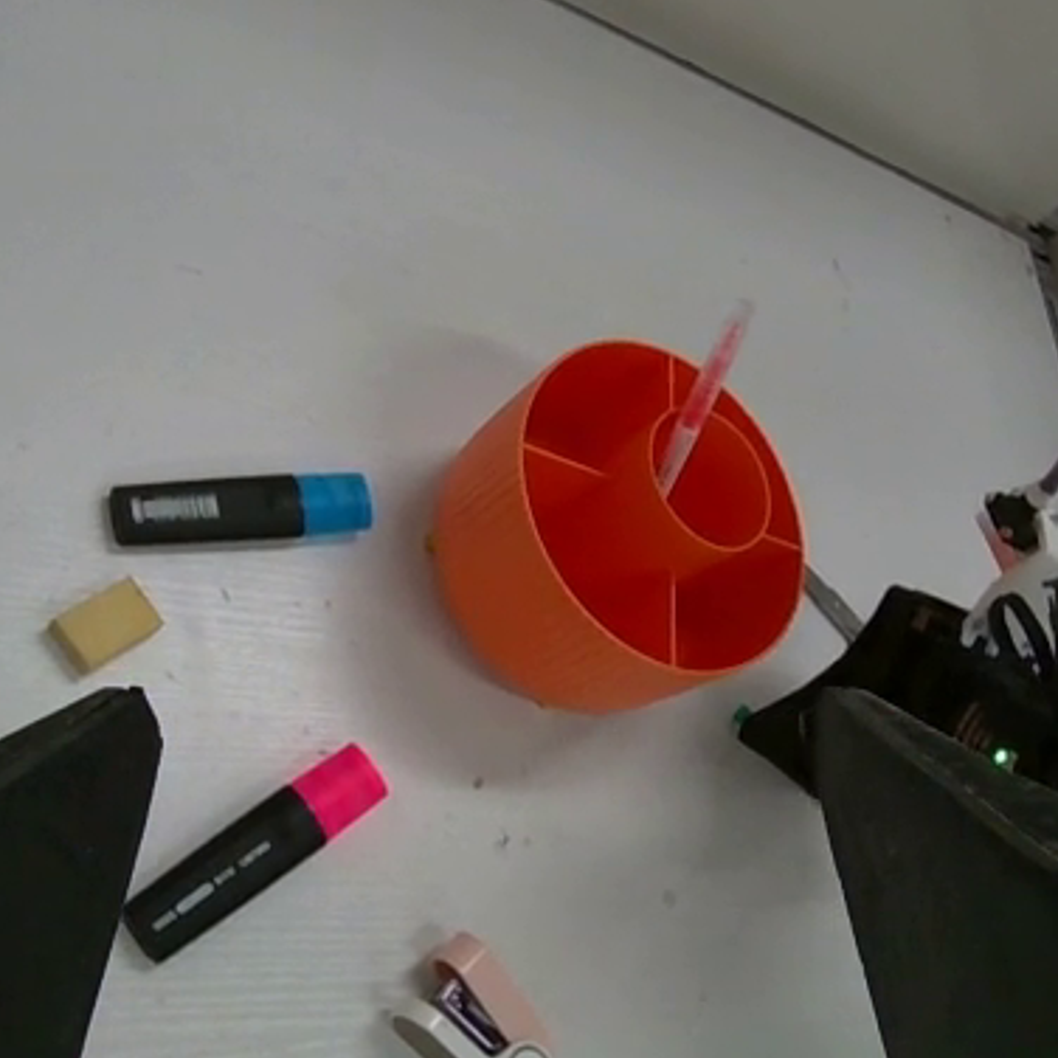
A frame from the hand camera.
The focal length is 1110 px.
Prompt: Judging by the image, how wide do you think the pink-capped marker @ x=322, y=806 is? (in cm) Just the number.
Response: 2.4

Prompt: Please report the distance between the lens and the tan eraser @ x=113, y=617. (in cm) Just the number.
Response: 39.4

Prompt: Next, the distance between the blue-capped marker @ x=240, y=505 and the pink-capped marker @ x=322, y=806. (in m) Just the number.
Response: 0.121

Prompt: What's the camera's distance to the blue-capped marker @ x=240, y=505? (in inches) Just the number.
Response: 17.0

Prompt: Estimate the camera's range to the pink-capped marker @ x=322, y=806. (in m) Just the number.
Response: 0.407

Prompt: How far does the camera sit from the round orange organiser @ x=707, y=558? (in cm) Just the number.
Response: 42.7

